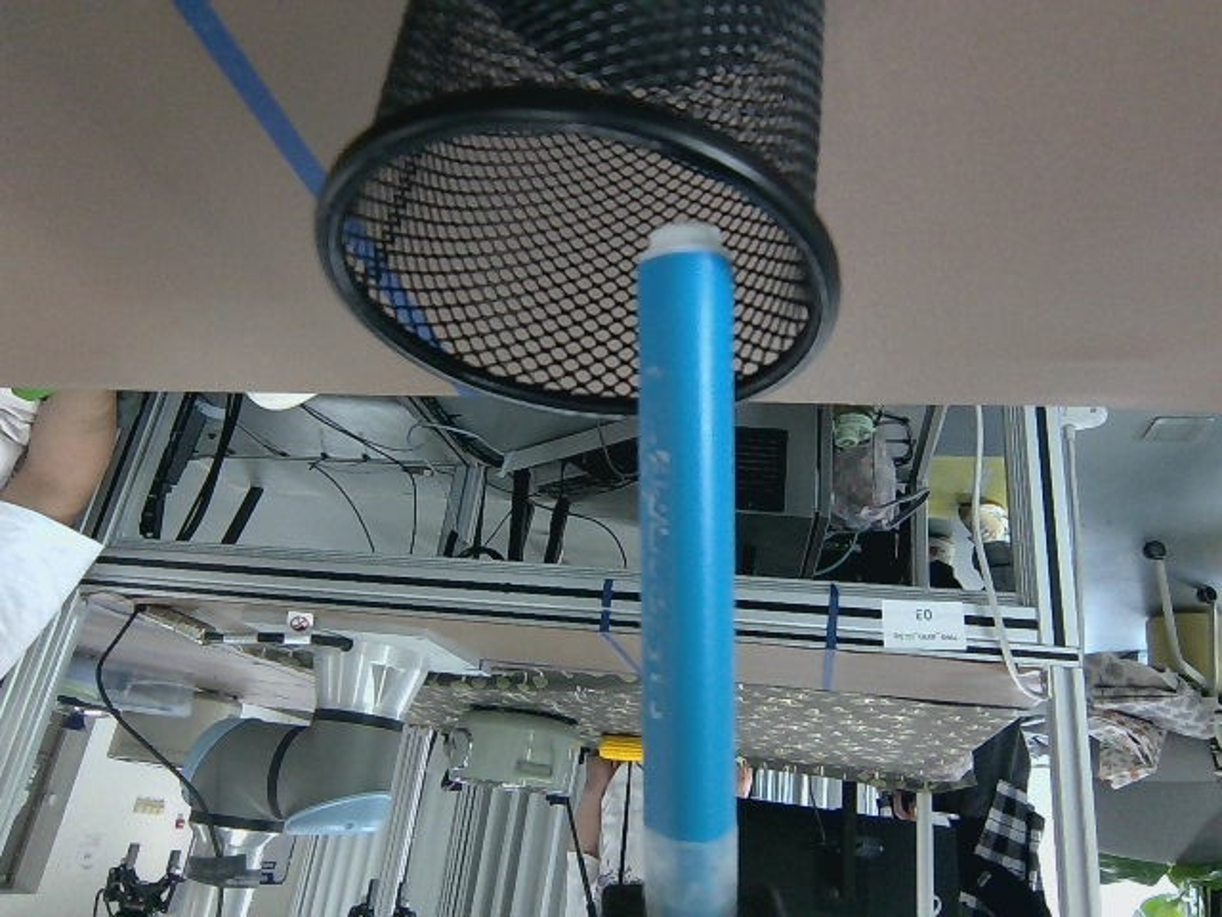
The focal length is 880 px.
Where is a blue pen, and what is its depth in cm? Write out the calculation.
Pixel: (688, 574)
Edge pixels: (643, 570), (734, 569)
Apparent size = √((734 − 643)² + (570 − 569)²) = 91 px
Physical size ≈ 1.3 cm
Depth = focal length × physical size ÷ apparent size = 880 × 1.3 ÷ 91 = 12.6 cm
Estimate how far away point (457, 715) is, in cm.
180.7
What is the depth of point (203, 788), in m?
1.089
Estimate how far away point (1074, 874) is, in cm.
80.3
